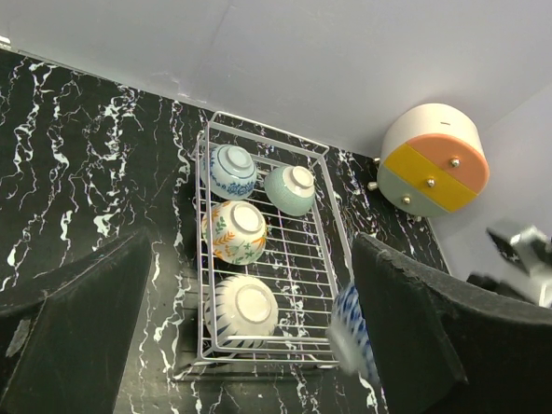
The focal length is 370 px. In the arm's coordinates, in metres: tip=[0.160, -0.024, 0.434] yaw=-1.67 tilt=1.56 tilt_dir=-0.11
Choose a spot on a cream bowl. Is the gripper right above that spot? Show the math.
Cream bowl: pixel (245, 301)
Where the gripper would land: (93, 401)
Gap right in the picture ≈ 0.157 m
Gap up in the picture ≈ 0.125 m
Picture right, in the arm's axes = (cos(yaw), sin(yaw)) = (cos(-1.67), sin(-1.67)) = (-0.099, -0.995)
Picture up, in the arm's axes = (-sin(yaw), cos(yaw)) = (0.995, -0.099)
Move = gap right × picture right + gap up × picture up = 0.157 × (-0.099, -0.995) + 0.125 × (0.995, -0.099) = (0.109, -0.169) m
New position = tip + move = (0.160, -0.024) + (0.109, -0.169) = (0.269, -0.193) m
Length of the move = √(0.109² + (-0.169)²) = 0.201 m
Lined up (within 0.02 m)? 0.201 ≥ 0.02, so no
